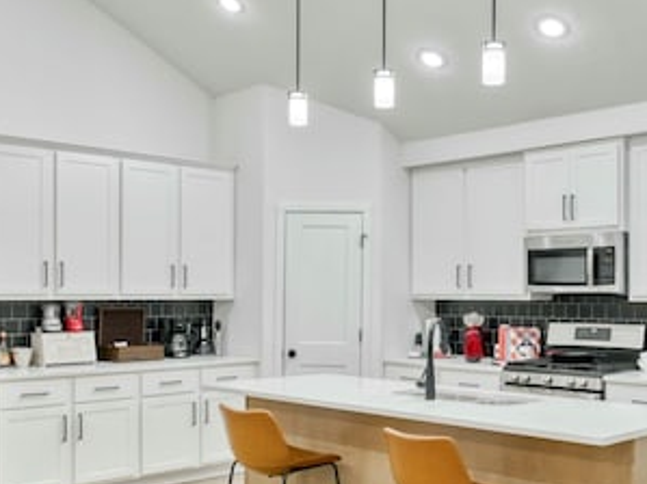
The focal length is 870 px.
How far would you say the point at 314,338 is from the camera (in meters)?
6.63

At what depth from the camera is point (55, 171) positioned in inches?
234

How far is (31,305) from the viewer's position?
6.11 metres

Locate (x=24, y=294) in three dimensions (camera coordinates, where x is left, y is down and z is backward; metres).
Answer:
(1.93, 0.35, -5.74)

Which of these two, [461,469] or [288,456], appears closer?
[461,469]

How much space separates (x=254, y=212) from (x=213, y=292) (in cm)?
68

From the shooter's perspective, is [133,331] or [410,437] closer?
[410,437]

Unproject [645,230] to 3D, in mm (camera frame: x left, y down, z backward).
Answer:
(-2054, -75, -5428)

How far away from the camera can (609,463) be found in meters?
3.15

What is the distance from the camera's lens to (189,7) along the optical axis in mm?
6146

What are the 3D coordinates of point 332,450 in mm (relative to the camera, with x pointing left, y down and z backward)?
(-45, 1053, -4313)

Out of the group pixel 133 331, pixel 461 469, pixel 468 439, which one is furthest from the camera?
pixel 133 331

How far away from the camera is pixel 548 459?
337 centimetres

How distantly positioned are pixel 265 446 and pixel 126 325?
108 inches

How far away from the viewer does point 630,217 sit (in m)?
5.52

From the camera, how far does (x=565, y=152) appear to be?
19.1 feet

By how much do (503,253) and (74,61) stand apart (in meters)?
3.40

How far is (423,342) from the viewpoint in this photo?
6.85m

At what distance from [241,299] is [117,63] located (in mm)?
1985

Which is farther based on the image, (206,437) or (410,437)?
(206,437)

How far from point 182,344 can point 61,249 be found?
1197 mm

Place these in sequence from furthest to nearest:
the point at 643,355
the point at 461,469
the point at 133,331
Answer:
the point at 133,331 > the point at 643,355 > the point at 461,469

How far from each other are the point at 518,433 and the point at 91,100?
4494 millimetres
